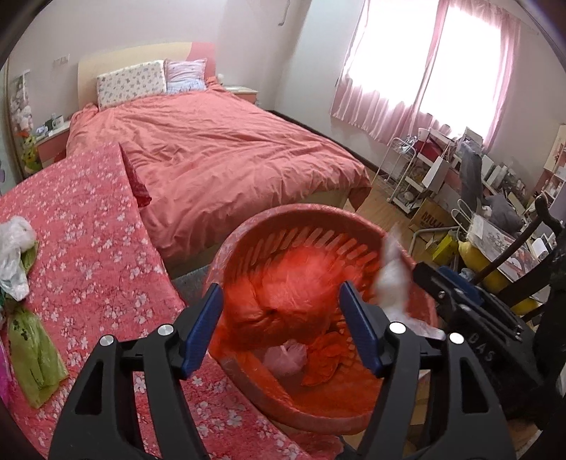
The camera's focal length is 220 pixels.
Depth reading at the spot at pixel (173, 105) in m? Digits only.
=> 1.30
Now find how far the pale pink bag located at (286, 356) is from the orange scrap located at (325, 354). (in m) Digits only.
=> 0.07
Does the spot at pixel (331, 114) or the pale pink bag located at (286, 356) sit farther from the camera?
=> spot at pixel (331, 114)
I need to know if the orange scrap located at (325, 354) is closer than 0.8 m to the camera. Reply YES or NO.
=> YES
